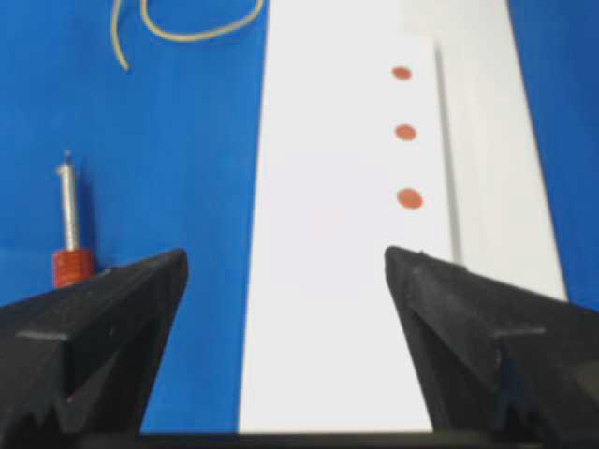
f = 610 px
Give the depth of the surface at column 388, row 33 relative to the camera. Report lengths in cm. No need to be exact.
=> 53 cm
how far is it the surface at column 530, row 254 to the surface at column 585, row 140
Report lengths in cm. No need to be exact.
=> 13 cm
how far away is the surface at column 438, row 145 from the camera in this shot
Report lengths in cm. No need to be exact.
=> 47 cm
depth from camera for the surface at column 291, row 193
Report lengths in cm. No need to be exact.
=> 44 cm
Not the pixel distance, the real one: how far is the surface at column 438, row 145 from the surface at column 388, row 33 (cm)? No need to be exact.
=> 13 cm
